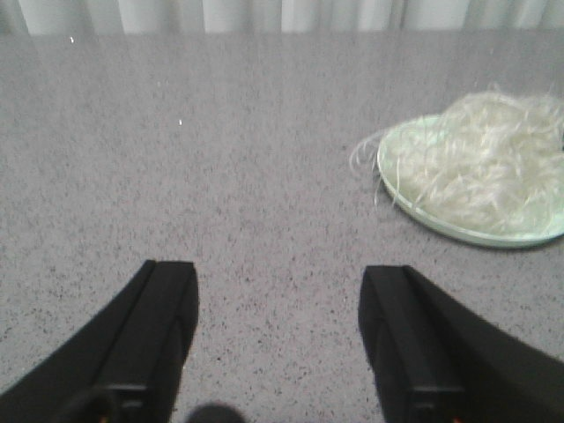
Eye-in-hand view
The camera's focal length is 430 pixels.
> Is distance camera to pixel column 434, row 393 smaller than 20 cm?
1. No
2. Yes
2
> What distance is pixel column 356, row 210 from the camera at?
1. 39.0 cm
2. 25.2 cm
1
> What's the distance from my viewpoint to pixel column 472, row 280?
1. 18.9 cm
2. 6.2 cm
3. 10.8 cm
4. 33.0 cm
4
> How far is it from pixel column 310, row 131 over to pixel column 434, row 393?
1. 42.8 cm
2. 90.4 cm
1
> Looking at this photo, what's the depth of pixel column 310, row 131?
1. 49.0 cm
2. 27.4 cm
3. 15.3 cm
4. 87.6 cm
1
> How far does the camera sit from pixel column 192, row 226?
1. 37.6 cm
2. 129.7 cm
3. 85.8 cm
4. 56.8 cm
1
